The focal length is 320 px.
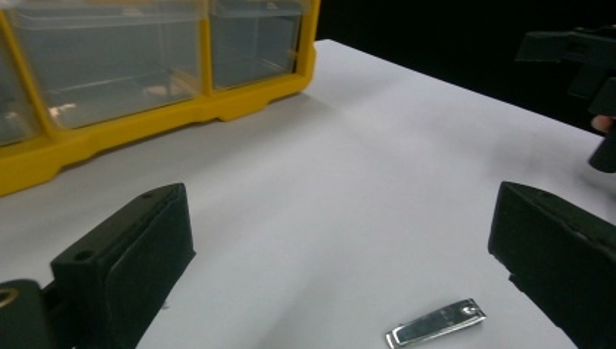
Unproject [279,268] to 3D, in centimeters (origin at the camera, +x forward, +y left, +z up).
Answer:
(17.9, 1.5, -5.4)

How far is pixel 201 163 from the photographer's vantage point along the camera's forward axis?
24.4 cm

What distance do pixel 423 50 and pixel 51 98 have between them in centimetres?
73.1

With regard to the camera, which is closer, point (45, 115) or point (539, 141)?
point (45, 115)

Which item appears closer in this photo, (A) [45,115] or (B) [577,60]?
(A) [45,115]

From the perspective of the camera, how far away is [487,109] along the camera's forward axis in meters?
0.430

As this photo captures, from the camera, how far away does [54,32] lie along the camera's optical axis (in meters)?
0.181

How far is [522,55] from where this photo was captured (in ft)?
0.885

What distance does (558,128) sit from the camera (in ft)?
1.355

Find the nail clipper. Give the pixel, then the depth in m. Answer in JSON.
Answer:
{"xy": [435, 322], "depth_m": 0.164}

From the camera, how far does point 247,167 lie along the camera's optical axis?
0.816 feet

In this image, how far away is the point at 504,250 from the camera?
0.275ft

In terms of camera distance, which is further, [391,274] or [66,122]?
[66,122]

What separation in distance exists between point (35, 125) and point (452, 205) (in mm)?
297

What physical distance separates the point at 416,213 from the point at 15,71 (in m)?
0.268

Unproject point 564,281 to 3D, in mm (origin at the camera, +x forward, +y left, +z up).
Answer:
(68, -56, -23)

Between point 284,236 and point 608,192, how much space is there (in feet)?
1.059

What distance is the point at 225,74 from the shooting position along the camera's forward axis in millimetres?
290
